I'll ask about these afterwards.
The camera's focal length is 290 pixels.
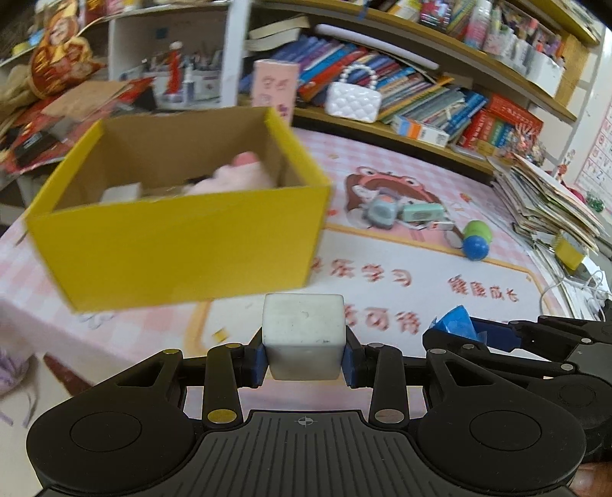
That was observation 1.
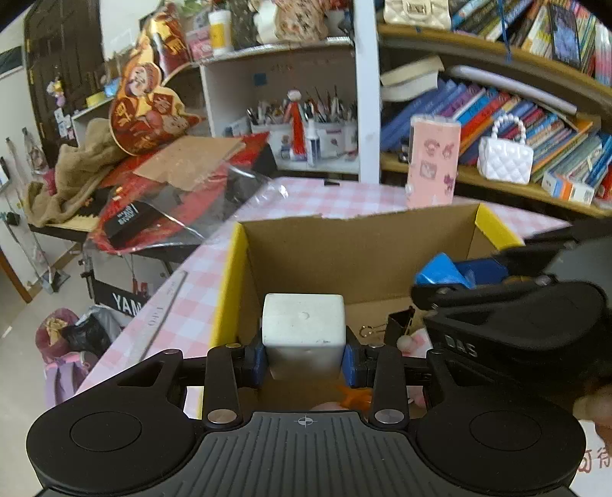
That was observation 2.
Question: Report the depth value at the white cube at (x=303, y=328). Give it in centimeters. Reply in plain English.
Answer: The white cube at (x=303, y=328) is at a depth of 12.3 cm.

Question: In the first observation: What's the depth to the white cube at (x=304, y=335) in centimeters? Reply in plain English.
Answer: Relative to the camera, the white cube at (x=304, y=335) sits at a depth of 12.1 cm.

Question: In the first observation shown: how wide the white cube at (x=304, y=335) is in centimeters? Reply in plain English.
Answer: The white cube at (x=304, y=335) is roughly 3.6 cm across.

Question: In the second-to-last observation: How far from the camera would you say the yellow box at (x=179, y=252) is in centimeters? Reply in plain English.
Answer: Measured from the camera, the yellow box at (x=179, y=252) is 20.2 cm away.

